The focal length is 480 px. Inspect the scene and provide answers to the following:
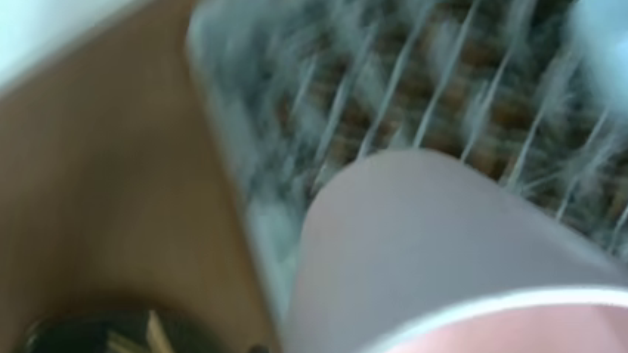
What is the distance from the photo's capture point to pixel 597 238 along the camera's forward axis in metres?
0.346

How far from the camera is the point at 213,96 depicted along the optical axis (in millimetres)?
362

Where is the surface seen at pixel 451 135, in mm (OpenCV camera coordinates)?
(107, -32, 387)

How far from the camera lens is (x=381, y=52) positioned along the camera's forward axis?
0.416m

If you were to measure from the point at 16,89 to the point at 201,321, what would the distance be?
38.2 centimetres

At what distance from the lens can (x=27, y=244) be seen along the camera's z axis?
0.528 metres

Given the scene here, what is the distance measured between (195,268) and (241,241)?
2.17 inches

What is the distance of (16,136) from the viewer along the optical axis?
0.560 m

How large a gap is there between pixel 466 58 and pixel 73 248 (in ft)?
1.433

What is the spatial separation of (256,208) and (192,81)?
21.7 cm

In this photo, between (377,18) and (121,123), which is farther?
(121,123)

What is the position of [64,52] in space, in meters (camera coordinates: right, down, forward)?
(-0.299, -0.149, 0.557)

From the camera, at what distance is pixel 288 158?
0.424 m

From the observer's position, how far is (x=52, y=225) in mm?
520

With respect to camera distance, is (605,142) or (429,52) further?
(429,52)

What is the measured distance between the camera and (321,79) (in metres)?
0.430

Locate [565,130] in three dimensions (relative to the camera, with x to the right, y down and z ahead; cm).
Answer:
(18.1, -3.3, 36.1)

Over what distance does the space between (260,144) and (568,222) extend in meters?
0.239

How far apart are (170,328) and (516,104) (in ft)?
1.178

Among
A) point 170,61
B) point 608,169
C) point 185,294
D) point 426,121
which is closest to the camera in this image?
point 608,169

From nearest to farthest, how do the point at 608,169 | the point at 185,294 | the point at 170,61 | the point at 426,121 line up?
the point at 608,169, the point at 426,121, the point at 185,294, the point at 170,61

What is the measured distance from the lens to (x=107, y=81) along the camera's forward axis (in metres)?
0.528

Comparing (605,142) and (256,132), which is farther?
(256,132)
